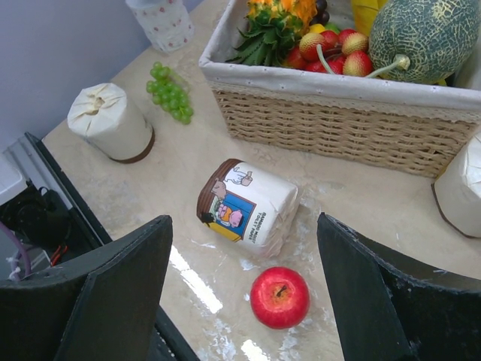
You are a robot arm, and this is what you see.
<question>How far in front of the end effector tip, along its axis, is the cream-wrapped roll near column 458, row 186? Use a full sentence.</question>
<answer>Along the gripper's pointing direction, the cream-wrapped roll near column 458, row 186 lies ahead of the fingertips by 14.0 cm.</answer>
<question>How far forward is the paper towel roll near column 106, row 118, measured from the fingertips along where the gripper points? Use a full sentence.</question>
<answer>Along the tool axis, the paper towel roll near column 106, row 118 sits beyond the tool tip by 31.7 cm.</answer>
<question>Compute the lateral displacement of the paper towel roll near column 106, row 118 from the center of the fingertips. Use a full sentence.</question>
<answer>Compared with the fingertips, the paper towel roll near column 106, row 118 sits off to the side by 23.3 cm to the left.</answer>
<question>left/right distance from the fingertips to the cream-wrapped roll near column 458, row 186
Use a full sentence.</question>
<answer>Measured left/right from the fingertips, the cream-wrapped roll near column 458, row 186 sits 25.4 cm to the right.</answer>
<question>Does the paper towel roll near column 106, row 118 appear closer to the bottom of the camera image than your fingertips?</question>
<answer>No.</answer>
